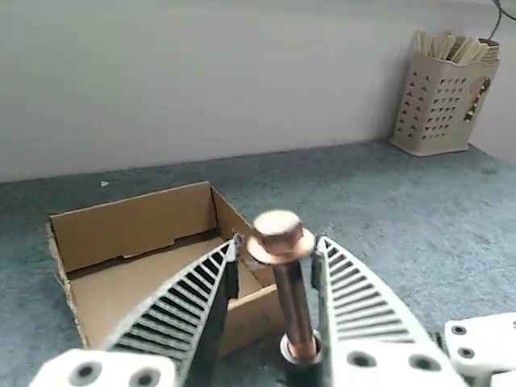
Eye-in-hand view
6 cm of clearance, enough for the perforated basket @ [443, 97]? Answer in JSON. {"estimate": false}
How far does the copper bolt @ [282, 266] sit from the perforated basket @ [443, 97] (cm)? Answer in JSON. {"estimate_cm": 58.8}
